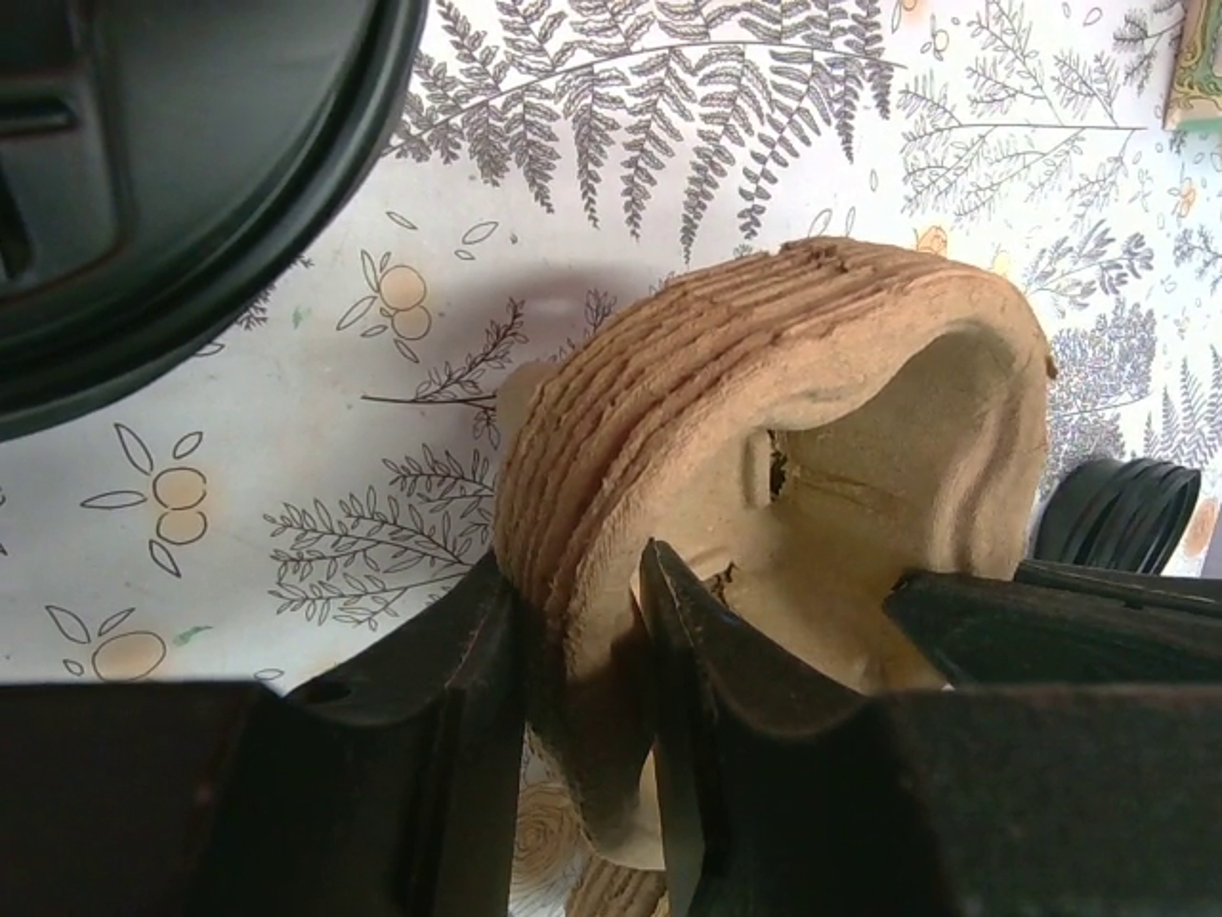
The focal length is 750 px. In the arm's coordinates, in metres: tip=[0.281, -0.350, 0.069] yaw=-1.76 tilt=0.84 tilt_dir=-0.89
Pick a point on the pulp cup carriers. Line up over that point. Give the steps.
Pulp cup carriers: at (764, 383)
Where the gripper would land: (482, 497)
Error right in the picture ~ -0.005 m, ignoring height (the point only appears right of the landing spot because of the viewpoint)
Error up in the picture ~ 0.041 m
Picture right, in the arm's axes = (cos(yaw), sin(yaw)) = (cos(-1.76), sin(-1.76)) = (-0.188, -0.982)
Picture up, in the arm's axes = (-sin(yaw), cos(yaw)) = (0.982, -0.188)
Move = error right * picture right + error up * picture up = -0.005 * (-0.188, -0.982) + 0.041 * (0.982, -0.188) = (0.041, -0.003) m
Target = tip + move = (0.281, -0.350) + (0.041, -0.003) = (0.322, -0.353) m
Length of the move = sqrt(0.041**2 + (-0.003)**2) = 0.041 m
Already lined up (within 0.02 m)? 0.041 >= 0.02, so no
